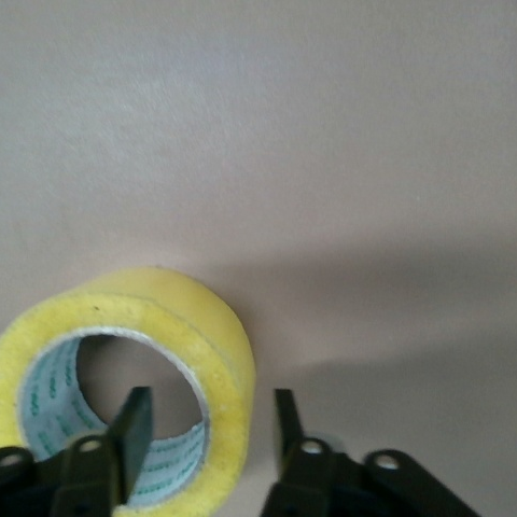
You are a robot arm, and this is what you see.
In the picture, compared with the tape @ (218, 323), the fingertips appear lower.
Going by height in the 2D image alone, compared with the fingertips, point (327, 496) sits lower.
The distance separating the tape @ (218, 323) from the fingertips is 3.5 cm.
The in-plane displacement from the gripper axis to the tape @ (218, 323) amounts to 0.1 cm right and 3.1 cm up.
